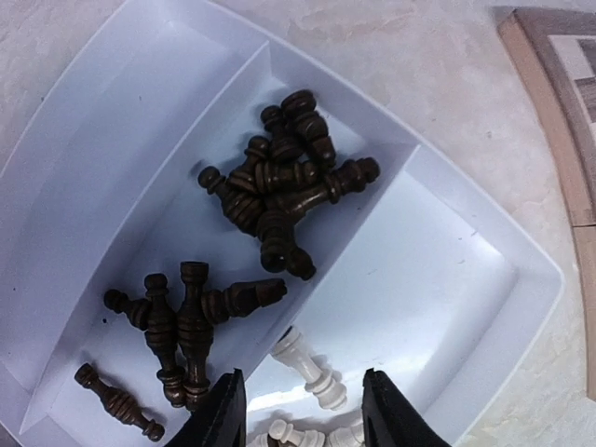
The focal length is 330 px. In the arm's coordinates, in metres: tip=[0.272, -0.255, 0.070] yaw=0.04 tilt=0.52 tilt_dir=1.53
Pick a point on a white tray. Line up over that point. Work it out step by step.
White tray: pixel (438, 295)
Where the gripper would land: (297, 337)
Offset right in the picture ≈ 0.074 m
Offset up in the picture ≈ 0.016 m
Picture right, in the arm's axes = (cos(yaw), sin(yaw)) = (cos(0.04), sin(0.04)) = (0.999, 0.040)
Picture up, in the arm's axes = (-sin(yaw), cos(yaw)) = (-0.040, 0.999)
Move = offset right * picture right + offset up * picture up = 0.074 * (0.999, 0.040) + 0.016 * (-0.040, 0.999) = (0.073, 0.019) m
Goal = tip + move = (0.272, -0.255) + (0.073, 0.019) = (0.345, -0.236) m
Distance to move = sqrt(0.073^2 + 0.019^2) = 0.075 m
Lined up before the move (within 0.02 m)? 0.075 >= 0.02, so no
